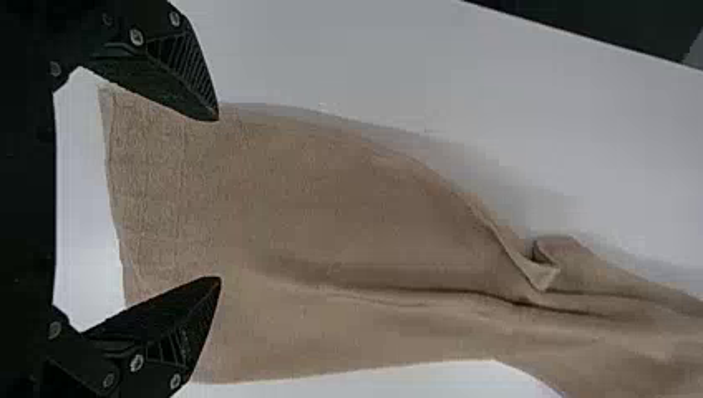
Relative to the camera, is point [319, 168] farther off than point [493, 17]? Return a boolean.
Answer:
true
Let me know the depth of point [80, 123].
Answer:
295 millimeters
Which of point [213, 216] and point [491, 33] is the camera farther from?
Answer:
point [213, 216]
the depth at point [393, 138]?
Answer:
299 millimeters
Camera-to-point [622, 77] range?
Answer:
279 millimeters
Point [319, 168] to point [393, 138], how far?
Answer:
69 millimeters
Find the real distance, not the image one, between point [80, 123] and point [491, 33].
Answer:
336 millimeters
